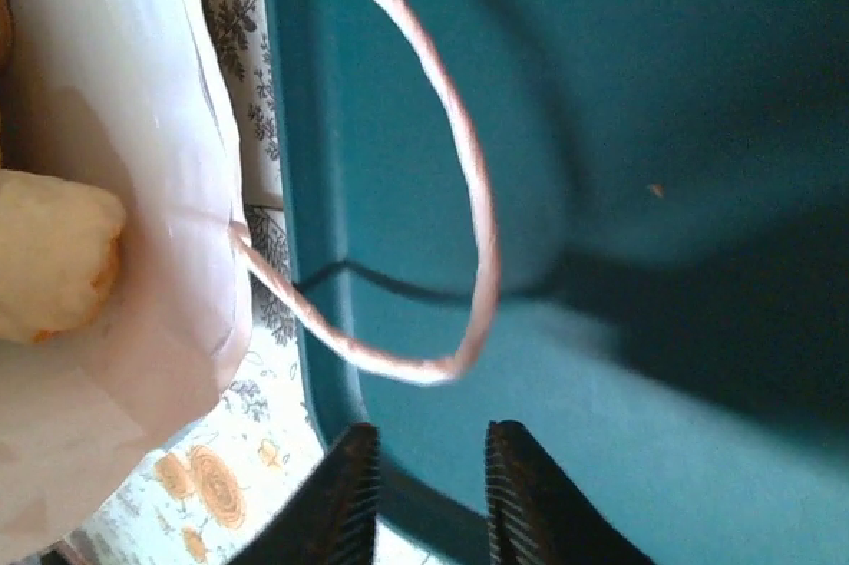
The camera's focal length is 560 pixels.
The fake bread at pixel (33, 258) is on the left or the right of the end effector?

Left.

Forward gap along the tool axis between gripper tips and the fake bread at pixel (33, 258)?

6.9 centimeters.

